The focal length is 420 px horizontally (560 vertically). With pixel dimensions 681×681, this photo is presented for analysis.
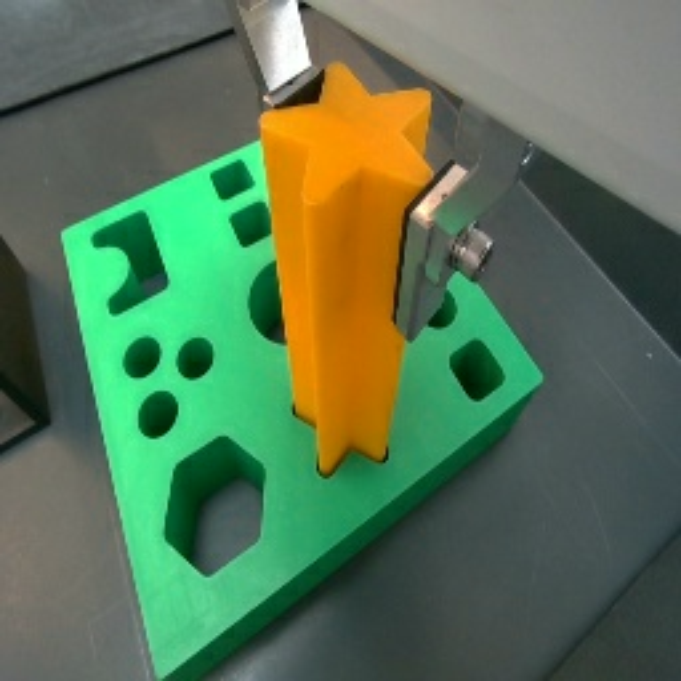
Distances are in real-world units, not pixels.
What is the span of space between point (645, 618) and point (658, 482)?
0.081m

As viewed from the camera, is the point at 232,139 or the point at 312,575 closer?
the point at 312,575

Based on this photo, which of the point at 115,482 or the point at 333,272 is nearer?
the point at 333,272

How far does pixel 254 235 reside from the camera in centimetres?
30.9

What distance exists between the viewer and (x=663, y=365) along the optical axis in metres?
0.302

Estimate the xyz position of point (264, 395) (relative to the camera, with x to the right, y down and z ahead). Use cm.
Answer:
(-3.8, 2.3, 23.1)

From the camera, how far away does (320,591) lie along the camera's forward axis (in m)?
0.235

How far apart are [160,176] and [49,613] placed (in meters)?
0.271

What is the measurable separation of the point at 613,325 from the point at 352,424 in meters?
0.240

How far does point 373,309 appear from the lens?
0.144m

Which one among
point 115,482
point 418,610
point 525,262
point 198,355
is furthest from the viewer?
point 525,262

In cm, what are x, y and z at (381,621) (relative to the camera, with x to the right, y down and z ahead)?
(2.7, 11.7, 22.9)

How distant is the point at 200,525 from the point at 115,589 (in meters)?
0.052

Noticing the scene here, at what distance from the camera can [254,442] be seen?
0.718ft

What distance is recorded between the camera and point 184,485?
22.7 centimetres

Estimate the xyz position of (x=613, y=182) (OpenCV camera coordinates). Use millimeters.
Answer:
(46, -19, 67)

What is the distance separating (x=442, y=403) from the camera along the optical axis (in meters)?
0.231

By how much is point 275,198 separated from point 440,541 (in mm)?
188

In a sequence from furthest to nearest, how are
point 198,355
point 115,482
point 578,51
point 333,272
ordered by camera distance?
point 198,355
point 115,482
point 333,272
point 578,51

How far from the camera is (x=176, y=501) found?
0.217 m

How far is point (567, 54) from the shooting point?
0.208ft

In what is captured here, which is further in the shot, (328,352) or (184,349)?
(184,349)

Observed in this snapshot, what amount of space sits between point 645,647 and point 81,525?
31.1 cm
